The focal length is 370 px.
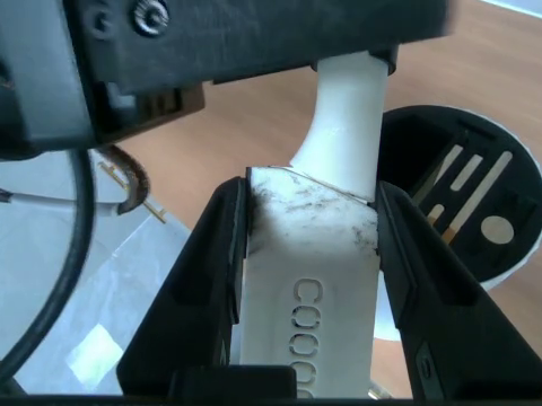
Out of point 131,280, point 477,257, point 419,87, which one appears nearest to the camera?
point 477,257

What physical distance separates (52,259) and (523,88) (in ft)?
4.964

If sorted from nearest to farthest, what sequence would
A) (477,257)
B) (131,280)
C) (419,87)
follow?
(477,257), (419,87), (131,280)

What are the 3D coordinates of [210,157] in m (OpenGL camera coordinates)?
(-0.095, 0.072, -0.581)

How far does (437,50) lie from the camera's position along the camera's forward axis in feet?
1.995

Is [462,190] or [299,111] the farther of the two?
[299,111]

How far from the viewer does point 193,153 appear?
59.0cm

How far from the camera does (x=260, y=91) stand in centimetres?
63.0

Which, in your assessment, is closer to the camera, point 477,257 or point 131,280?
point 477,257

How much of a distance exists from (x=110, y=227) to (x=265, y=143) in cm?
116.7

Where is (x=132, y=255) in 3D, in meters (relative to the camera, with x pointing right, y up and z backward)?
(-0.563, -0.213, -1.516)

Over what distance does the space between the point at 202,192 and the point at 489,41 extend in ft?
1.756

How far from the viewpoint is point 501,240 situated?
22.7 cm

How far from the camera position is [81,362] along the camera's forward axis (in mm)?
1386

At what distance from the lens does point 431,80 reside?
578mm

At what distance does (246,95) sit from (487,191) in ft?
1.537

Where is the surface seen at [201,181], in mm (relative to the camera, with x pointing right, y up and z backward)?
(-105, 34, -562)

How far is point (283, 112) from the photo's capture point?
59.9 cm

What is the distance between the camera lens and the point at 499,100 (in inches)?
21.15

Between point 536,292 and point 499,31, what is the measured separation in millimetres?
452

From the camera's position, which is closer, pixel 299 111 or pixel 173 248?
pixel 299 111

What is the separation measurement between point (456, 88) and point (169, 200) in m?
0.475

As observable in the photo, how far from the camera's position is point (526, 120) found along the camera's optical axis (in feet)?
1.677
